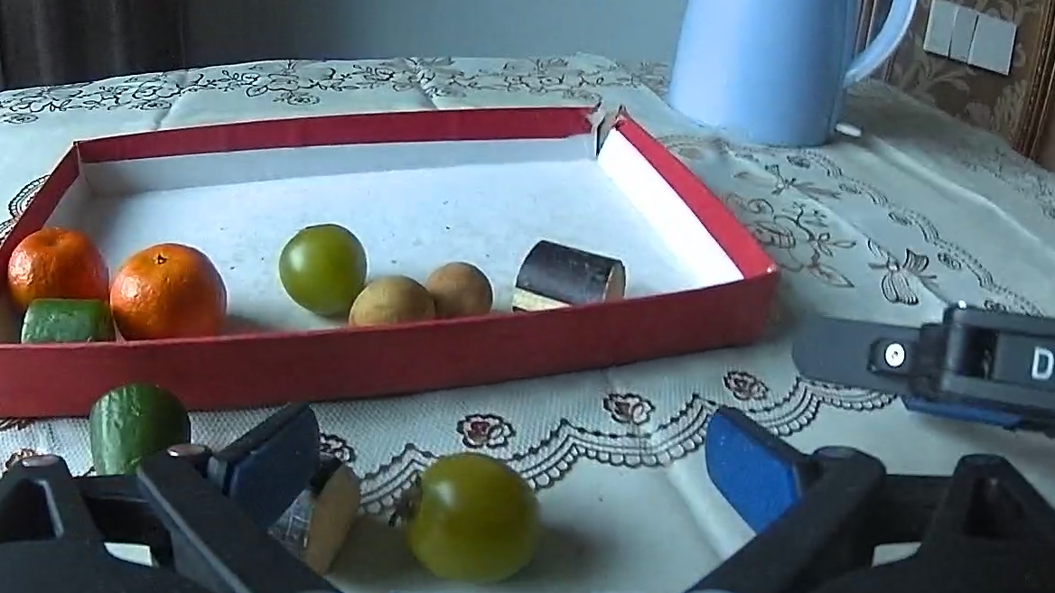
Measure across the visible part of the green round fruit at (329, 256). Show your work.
Physical size ≈ 3.4 cm
Opposite edges: (300, 304), (347, 229)
Size in pixels = √((347 - 300)² + (304 - 229)²) = 89 px
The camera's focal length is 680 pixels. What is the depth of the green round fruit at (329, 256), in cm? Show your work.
Distance from the camera = focal length × physical size / size in pixels = 680 × 3.4 / 89 = 26.0 cm
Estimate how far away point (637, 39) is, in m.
1.14
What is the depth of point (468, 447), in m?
0.21
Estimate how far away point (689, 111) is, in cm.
55.1
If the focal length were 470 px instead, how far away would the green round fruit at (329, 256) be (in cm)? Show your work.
Distance from the camera = focal length × physical size / size in pixels = 470 × 3.4 / 89 = 18.0 cm
